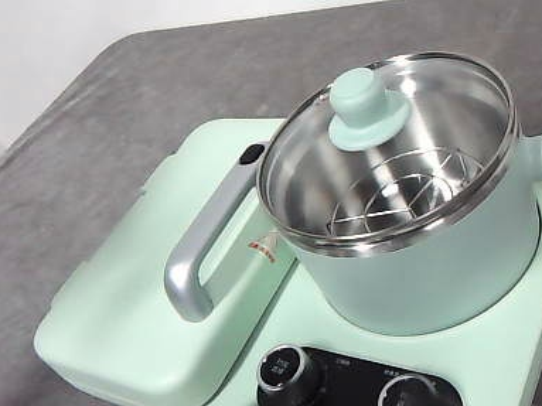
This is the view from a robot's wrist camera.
Would the NumPy slice img[:, :img.shape[1] // 2] include the lid at (365, 153)?
no
After mirroring the image left-to-right, is the lid at (365, 153) on the right or left side?
left
